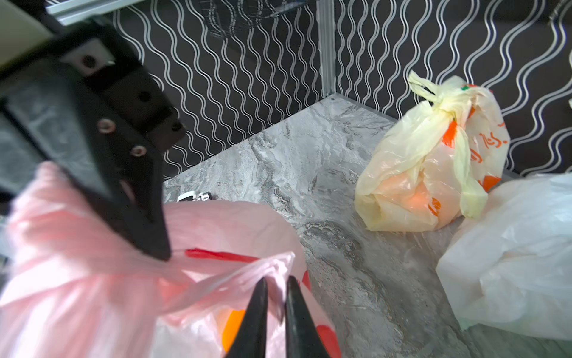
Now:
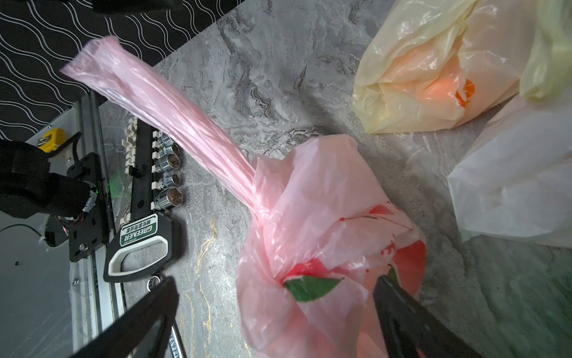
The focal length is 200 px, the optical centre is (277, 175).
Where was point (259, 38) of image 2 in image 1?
[280, 152]
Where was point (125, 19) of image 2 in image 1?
[183, 134]
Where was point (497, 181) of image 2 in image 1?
[471, 273]
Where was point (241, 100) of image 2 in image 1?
[266, 196]
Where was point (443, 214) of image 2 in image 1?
[443, 304]
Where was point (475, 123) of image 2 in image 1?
[451, 228]
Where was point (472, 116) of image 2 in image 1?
[445, 223]
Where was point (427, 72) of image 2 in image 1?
[406, 190]
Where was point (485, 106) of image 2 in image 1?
[452, 216]
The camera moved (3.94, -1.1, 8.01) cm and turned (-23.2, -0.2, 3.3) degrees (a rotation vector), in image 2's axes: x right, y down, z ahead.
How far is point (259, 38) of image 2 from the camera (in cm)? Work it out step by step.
Same point in image 1: (280, 152)
Lens distortion: small, but non-square pixels can throw off triangulation
Depth: about 42.5 cm
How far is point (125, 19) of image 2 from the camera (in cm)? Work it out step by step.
Same point in image 1: (183, 134)
Lens distortion: small, but non-square pixels can throw off triangulation
Depth: about 45.4 cm
